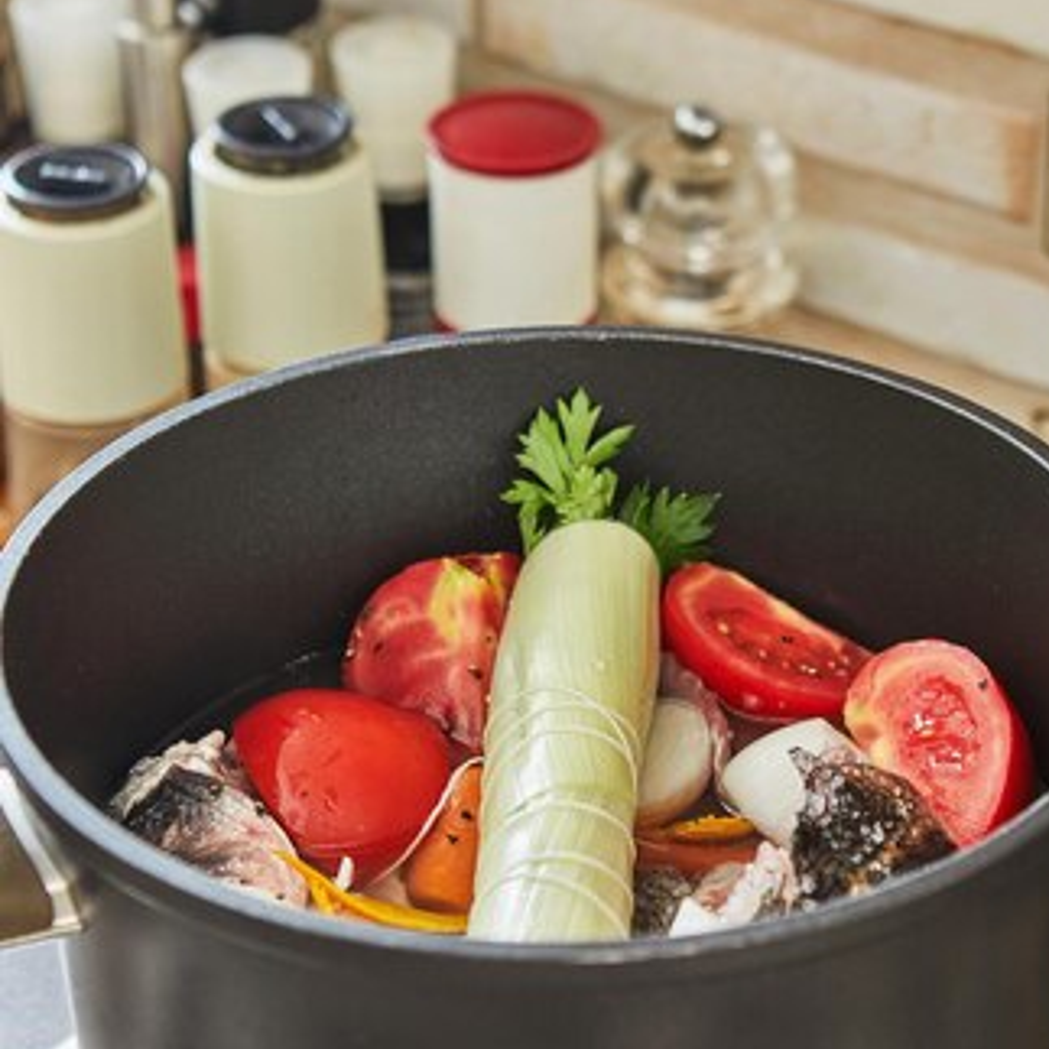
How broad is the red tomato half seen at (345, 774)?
Measured across, the red tomato half seen at (345, 774) comes to 6 cm.
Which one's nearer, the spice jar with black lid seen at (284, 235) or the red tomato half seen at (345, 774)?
Looking at the spice jar with black lid seen at (284, 235) and the red tomato half seen at (345, 774), the camera sits closer to the red tomato half.
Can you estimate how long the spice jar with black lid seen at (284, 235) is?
The physical length of the spice jar with black lid seen at (284, 235) comes to roughly 9 cm.
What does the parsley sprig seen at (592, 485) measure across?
The estimated width of the parsley sprig seen at (592, 485) is 6 cm.
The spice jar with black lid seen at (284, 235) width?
The spice jar with black lid seen at (284, 235) has a width of 6 cm.
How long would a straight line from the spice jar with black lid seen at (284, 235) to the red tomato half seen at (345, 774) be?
The red tomato half seen at (345, 774) lies at a distance from the spice jar with black lid seen at (284, 235) of about 36 cm.
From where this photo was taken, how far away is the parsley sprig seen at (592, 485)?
The distance from the camera to the parsley sprig seen at (592, 485) is 136 cm.
